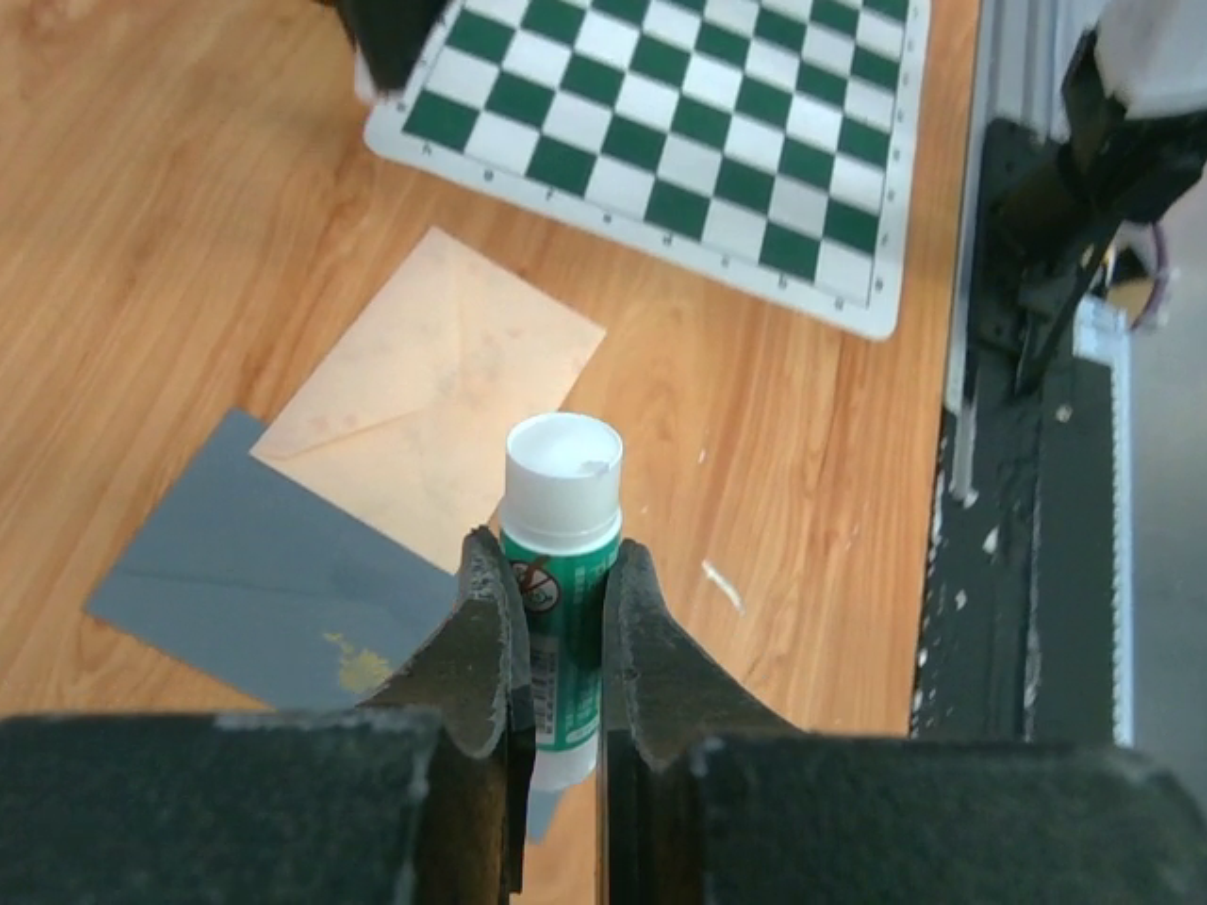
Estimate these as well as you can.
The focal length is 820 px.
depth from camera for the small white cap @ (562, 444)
About 4.7 inches
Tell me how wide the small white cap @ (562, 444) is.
About 0.7 inches
